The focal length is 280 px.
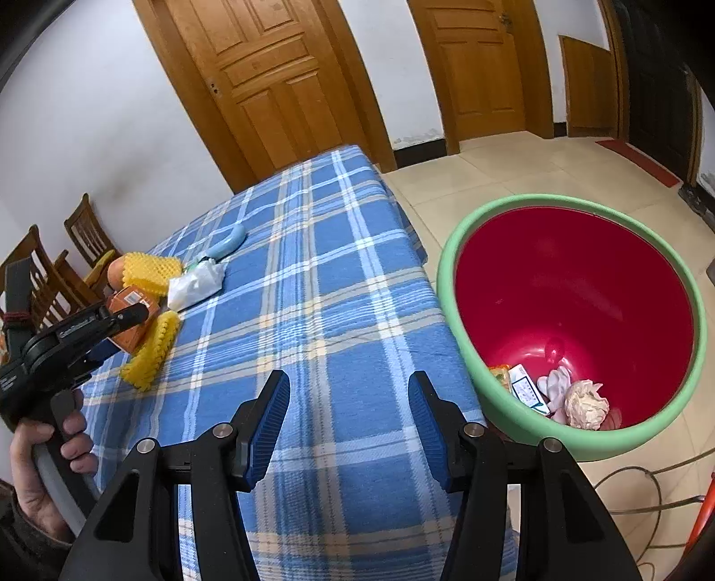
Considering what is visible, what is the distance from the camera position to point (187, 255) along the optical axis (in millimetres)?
336

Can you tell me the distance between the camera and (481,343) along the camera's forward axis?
0.32 m

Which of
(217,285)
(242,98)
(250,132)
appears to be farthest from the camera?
(250,132)

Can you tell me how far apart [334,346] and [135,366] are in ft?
0.64

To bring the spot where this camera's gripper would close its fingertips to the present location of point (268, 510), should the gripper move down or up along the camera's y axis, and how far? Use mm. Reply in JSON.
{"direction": "down", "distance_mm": 69}

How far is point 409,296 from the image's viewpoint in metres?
0.17

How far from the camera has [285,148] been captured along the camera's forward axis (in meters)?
1.51

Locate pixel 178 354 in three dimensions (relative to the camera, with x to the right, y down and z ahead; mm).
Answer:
(-155, 43, 209)

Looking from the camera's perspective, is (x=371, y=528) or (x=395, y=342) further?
(x=395, y=342)

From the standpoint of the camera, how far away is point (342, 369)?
0.15 metres

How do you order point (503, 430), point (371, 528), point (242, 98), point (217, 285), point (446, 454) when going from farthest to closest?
point (242, 98) > point (217, 285) > point (503, 430) > point (371, 528) > point (446, 454)

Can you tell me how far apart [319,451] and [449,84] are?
1997mm

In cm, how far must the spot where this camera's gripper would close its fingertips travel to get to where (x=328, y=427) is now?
2.9

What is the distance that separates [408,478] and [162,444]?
17.7 cm

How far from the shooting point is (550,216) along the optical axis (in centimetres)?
21.7

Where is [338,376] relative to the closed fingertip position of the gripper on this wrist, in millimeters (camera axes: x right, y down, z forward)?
(-8, 2, 20)

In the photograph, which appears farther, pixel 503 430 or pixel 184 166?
pixel 184 166

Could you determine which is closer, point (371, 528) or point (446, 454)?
point (446, 454)

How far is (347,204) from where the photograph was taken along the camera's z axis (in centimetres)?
26.3

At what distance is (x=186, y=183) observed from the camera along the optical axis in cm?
131.8

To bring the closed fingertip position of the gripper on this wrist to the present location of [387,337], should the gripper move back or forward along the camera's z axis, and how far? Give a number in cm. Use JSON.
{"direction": "forward", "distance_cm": 2.6}

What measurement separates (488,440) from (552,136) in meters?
2.32

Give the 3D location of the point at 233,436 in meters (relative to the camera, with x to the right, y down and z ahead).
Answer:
(-0.036, 0.040, 0.071)

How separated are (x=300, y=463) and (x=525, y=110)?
7.947 feet

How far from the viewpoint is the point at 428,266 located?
0.94 metres

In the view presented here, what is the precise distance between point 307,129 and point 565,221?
1.67 meters

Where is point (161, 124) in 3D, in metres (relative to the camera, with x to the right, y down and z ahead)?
(-1.058, -1.010, 1.007)
